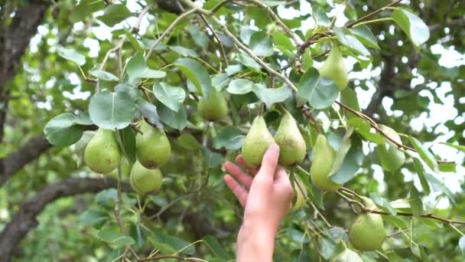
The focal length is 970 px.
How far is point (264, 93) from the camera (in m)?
1.494
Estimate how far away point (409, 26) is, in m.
1.480
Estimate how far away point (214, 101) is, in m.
1.674
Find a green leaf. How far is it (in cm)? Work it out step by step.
Pixel: (112, 109)
Edge pixels: (89, 109), (134, 110)
Apparent size = √((134 - 89)² + (110 - 109)²) = 45 px
Actual size ≈ 6.8 cm
Depth = focal length · actual size / apparent size = 970 · 6.8 / 45 = 146.6 cm
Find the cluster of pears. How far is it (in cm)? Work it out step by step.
Pixel: (145, 155)
Edge pixels: (84, 151), (166, 162)
Apparent size = √((166 - 84)² + (162 - 151)²) = 83 px
Actual size ≈ 13.2 cm
Depth = focal length · actual size / apparent size = 970 · 13.2 / 83 = 154.3 cm
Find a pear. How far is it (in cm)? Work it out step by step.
Pixel: (290, 142)
Edge pixels: (284, 109), (293, 165)
Apparent size = √((293 - 284)² + (165 - 109)²) = 57 px
Actual size ≈ 8.8 cm
Depth = focal length · actual size / apparent size = 970 · 8.8 / 57 = 149.8 cm
